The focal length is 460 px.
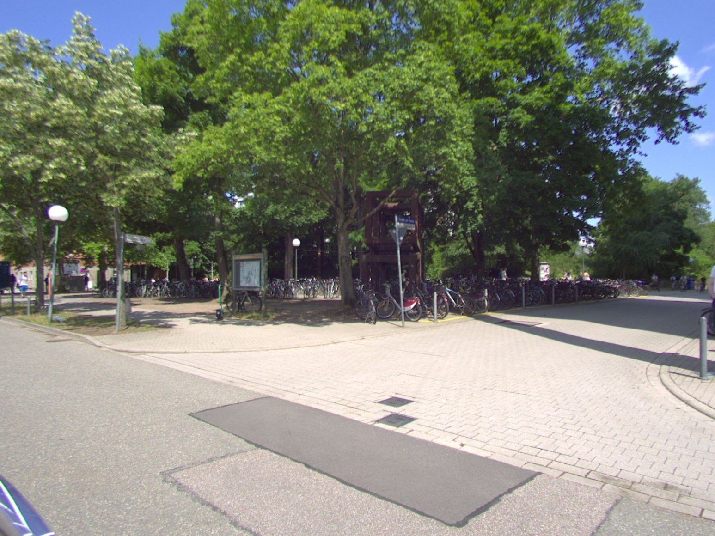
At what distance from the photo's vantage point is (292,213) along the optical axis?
24.4 meters

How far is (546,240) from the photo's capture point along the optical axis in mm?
18767

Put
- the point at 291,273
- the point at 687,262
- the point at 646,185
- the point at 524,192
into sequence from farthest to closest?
the point at 687,262
the point at 291,273
the point at 646,185
the point at 524,192

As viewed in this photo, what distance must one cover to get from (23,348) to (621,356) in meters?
13.2

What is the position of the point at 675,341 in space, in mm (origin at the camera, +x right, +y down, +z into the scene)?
(7047, 1589, 9993)

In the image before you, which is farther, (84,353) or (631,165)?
(631,165)

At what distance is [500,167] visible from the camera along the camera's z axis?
47.2 feet

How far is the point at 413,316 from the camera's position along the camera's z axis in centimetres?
1330

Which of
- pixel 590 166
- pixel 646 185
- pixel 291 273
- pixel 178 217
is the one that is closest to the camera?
pixel 590 166

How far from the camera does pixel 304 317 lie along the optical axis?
16.1 m

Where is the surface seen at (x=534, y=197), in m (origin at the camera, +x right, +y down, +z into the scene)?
(6.83, -2.62, 17.57)

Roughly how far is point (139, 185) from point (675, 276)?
2500 inches

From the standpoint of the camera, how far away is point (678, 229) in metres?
53.4

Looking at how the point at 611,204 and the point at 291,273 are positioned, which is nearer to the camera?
the point at 611,204

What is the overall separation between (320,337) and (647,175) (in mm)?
21910

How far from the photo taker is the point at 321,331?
1274 centimetres

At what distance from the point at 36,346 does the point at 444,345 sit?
10061 mm

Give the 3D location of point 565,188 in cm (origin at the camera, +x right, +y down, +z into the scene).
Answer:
(856, -316, 1864)

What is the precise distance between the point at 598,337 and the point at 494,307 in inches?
213

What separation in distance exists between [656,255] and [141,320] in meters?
49.2

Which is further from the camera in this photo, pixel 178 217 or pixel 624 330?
pixel 178 217

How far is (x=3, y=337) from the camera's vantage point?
1371 cm

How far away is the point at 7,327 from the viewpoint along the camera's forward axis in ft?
55.5
